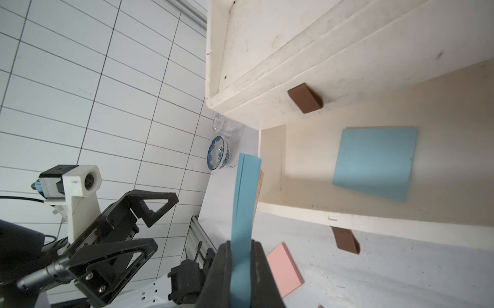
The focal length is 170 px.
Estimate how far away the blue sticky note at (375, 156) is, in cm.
19.8
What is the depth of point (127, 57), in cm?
56.0
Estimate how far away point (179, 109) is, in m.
0.681
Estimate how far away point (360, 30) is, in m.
0.116
